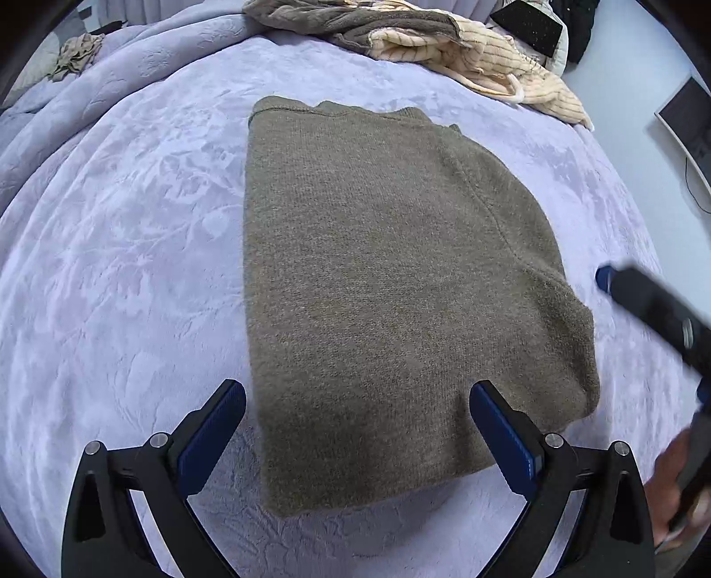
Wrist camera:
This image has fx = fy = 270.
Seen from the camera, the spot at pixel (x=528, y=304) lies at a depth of 142 millimetres.
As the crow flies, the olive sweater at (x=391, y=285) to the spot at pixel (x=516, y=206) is 123 millimetres.
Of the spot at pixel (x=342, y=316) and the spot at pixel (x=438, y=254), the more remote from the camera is the spot at pixel (x=438, y=254).
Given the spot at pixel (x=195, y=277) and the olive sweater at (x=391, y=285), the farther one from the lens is the spot at pixel (x=195, y=277).
